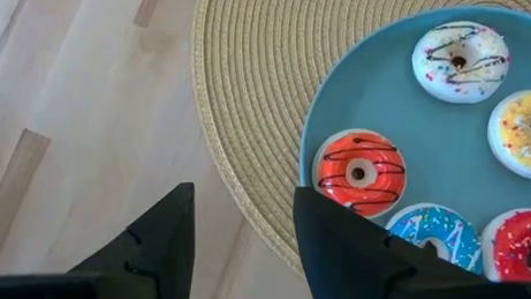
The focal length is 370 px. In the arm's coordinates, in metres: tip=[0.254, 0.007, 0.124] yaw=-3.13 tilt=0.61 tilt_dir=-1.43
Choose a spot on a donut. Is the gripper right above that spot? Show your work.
Donut: pixel (461, 58)
Going straight down, the gripper lands at: (250, 219)
Gap right in the picture ≈ 0.122 m
Gap up in the picture ≈ 0.087 m
Picture right, in the arm's axes = (cos(yaw), sin(yaw)) = (cos(-3.13), sin(-3.13)) = (-1.000, -0.012)
Picture up, in the arm's axes = (-sin(yaw), cos(yaw)) = (0.012, -1.000)
Move = gap right × picture right + gap up × picture up = 0.122 × (-1.000, -0.012) + 0.087 × (0.012, -1.000) = (-0.121, -0.088) m
Goal = tip + move = (0.254, 0.007) + (-0.121, -0.088) = (0.133, -0.081) m
Distance to move = √((-0.121)² + (-0.088)²) = 0.150 m
Lined up (within 0.02 m)? 0.150 ≥ 0.02, so no
